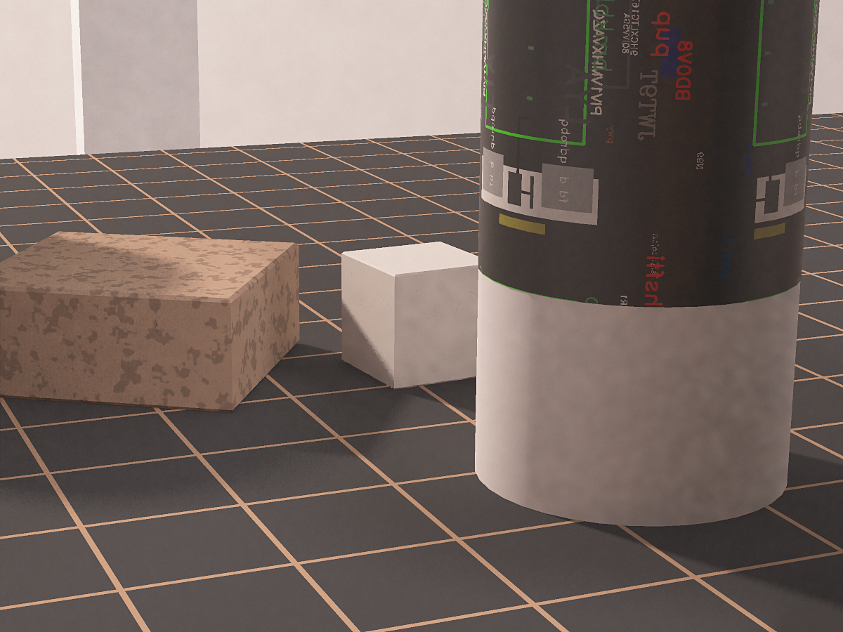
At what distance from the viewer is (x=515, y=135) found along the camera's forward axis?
0.30 metres

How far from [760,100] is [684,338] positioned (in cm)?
4.2

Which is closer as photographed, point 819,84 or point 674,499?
point 674,499

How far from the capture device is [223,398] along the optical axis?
0.37 metres

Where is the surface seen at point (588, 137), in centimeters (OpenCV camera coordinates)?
(2.8, -3.0, 29.3)

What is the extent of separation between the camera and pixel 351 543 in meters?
0.30

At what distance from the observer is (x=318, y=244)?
532 millimetres

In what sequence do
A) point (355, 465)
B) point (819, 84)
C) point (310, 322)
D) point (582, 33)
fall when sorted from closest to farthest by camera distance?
point (582, 33) → point (355, 465) → point (310, 322) → point (819, 84)

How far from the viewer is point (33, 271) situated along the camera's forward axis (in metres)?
0.38

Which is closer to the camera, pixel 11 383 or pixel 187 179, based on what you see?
pixel 11 383

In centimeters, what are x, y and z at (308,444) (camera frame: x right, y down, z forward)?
(-2.3, 2.6, 34.9)

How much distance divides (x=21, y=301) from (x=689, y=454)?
0.15m

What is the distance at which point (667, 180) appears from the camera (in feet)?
0.96

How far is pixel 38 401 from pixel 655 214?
15.1 cm

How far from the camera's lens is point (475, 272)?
0.39 meters

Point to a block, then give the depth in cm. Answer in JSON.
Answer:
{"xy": [410, 313], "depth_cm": 38.2}

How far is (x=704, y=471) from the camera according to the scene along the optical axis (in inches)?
12.06

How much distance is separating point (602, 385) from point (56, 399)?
13.2cm
